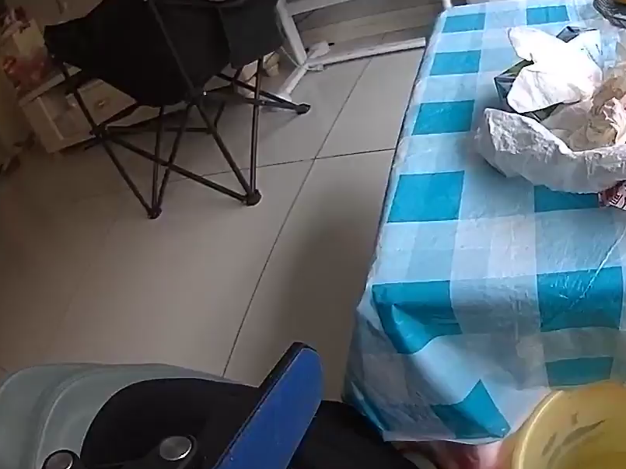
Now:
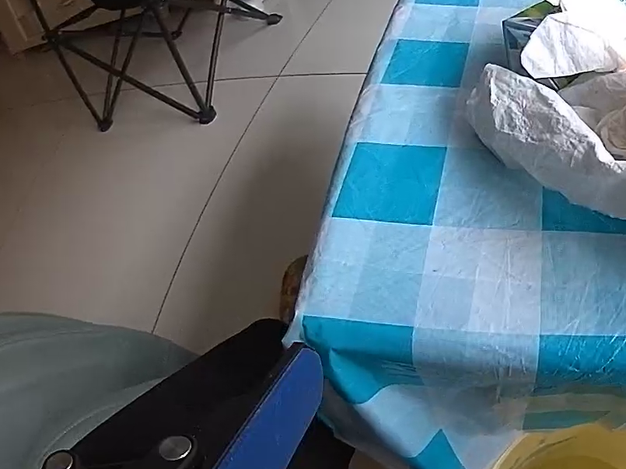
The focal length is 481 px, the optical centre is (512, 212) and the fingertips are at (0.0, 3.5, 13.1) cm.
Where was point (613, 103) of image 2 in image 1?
[579, 122]
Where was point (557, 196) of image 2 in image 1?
[543, 188]
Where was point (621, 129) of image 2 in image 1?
[582, 137]
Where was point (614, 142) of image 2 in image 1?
[578, 146]
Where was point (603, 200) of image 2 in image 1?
[570, 181]
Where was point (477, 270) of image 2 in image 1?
[490, 242]
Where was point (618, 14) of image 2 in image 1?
[580, 60]
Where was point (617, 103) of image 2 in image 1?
[582, 121]
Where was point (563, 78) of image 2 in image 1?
[541, 110]
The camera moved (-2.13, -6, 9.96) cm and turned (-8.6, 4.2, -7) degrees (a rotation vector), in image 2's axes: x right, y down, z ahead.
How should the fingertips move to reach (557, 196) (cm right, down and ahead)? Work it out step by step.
Match in image 1: (543, 188)
Lens distortion: small
Without the rotation = (543, 188) rotated by (8.6, -4.2, 7) degrees = (515, 117)
Shift in y = 117 - 196 = -79 px
Pixels from centre = 117 - 212 = -95 px
Depth = (focal length * move down - pixels from centre * move ahead) / shift = (481 * (-6) - (-95) * 9.96) / (-79) = (-2886 - (-946.2)) / (-79) = -1939.8 / (-79) = 24.6 cm
Right of the camera = (x - centre x) * depth / focal length = (557 - 512) * 24.6 / 481 = 2.3 cm
Down from the camera = (y - centre y) * depth / focal length = (196 - 212) * 24.6 / 481 = -0.8 cm
Offset = (right, down, depth) - fingertips = (2.3, -0.8, 24.6) - (0.0, 3.5, 13.1) = (2.3, -4.3, 11.5) cm
Between the fingers? no
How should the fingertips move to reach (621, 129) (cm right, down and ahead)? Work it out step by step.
Match in image 1: (582, 137)
Lens distortion: small
Without the rotation = (582, 137) rotated by (8.6, -4.2, 7) degrees = (561, 69)
Shift in x = 561 - 621 = -60 px
Pixels from centre = 561 - 512 = 49 px
Depth = (focal length * move right - pixels from centre * move ahead) / shift = (481 * (-2.13) - 49 * 9.96) / (-60) = (-1024.53 - 488.04) / (-60) = -1512.57 / (-60) = 25.2 cm
Right of the camera ≈ 5.9 cm
Down from the camera ≈ -4.5 cm
Offset = (right, down, depth) - fingertips = (5.9, -4.5, 25.2) - (0.0, 3.5, 13.1) = (5.9, -8.0, 12.1) cm
Between the fingers? no
